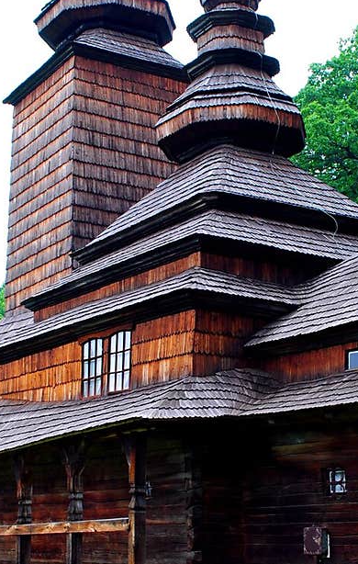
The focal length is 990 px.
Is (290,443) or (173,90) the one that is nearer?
(290,443)

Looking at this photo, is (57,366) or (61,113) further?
(61,113)

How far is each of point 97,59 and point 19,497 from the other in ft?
35.2

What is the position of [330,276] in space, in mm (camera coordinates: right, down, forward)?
(2444, -81, 15920)

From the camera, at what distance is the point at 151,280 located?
16.7m

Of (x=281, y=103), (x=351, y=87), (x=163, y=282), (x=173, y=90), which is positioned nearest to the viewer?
(x=163, y=282)

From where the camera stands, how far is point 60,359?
1826 centimetres

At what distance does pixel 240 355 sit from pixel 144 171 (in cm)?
869

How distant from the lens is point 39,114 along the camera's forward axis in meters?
23.9

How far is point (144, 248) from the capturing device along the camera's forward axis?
17.1m

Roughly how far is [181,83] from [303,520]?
511 inches

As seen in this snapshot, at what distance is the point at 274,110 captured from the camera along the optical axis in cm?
1906

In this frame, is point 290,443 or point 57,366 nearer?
point 290,443

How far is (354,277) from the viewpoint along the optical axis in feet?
48.4

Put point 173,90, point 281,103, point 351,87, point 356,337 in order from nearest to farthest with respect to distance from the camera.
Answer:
point 356,337, point 281,103, point 173,90, point 351,87

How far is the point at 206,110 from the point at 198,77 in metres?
1.97

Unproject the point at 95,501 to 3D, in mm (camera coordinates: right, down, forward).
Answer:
(-1377, 3595, 16109)

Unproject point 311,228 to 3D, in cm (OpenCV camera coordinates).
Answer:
(241, -97, 1805)

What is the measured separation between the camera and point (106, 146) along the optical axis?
880 inches

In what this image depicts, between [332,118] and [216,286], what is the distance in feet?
59.8

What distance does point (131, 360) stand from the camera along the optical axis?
52.1 ft

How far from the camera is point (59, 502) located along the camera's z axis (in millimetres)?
17380

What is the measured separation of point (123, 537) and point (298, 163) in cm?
1820
